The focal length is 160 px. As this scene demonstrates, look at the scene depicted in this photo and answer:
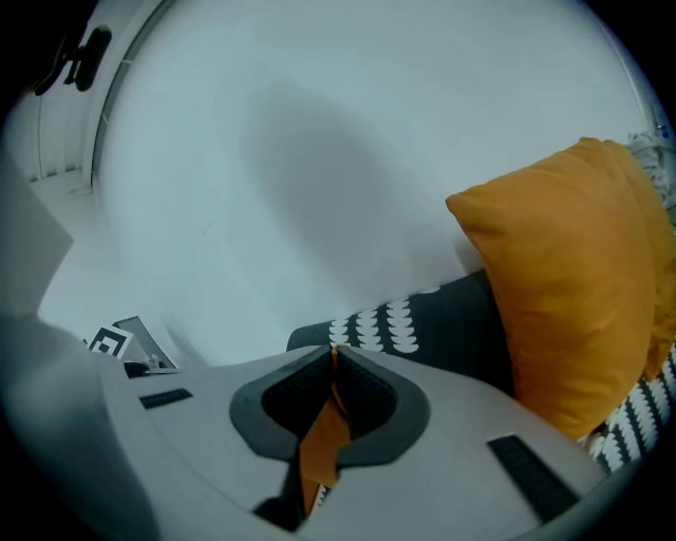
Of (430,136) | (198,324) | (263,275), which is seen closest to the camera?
(430,136)

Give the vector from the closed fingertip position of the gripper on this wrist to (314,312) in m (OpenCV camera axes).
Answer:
(-0.051, 0.055, 0.277)

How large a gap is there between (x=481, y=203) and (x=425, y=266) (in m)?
0.170

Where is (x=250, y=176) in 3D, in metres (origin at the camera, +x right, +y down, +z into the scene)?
(-0.184, -0.193, 0.286)

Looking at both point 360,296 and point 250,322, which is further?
point 250,322

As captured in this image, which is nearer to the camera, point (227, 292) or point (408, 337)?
point (408, 337)

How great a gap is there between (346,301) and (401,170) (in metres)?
0.281

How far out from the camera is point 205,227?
357mm

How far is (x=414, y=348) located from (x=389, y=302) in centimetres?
10.3

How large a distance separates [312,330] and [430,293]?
0.280m

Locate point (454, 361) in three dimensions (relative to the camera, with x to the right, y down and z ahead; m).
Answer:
(0.221, 0.177, 0.237)

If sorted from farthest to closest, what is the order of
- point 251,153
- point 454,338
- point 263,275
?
point 263,275 > point 251,153 > point 454,338

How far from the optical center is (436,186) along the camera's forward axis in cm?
23.0

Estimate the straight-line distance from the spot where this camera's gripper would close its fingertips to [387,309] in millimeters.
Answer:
225

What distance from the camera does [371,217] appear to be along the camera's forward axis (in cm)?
27.6

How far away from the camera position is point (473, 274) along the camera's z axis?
0.252 metres

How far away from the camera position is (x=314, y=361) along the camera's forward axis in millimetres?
82

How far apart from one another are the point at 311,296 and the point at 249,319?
9.93 inches

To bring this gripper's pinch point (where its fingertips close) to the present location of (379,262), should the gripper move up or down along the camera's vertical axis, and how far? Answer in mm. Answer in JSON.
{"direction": "up", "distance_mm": 65}

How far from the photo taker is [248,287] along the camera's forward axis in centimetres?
40.2

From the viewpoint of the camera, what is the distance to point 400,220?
0.876 ft

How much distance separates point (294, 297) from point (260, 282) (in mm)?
99

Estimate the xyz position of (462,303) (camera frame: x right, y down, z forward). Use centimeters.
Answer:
(21.5, 6.1, 23.3)

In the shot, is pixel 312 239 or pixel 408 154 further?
pixel 312 239

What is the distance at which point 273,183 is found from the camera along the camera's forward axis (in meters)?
0.285

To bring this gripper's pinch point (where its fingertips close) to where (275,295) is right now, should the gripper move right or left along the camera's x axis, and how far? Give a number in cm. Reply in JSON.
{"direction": "left", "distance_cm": 15.4}

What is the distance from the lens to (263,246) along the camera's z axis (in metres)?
0.344
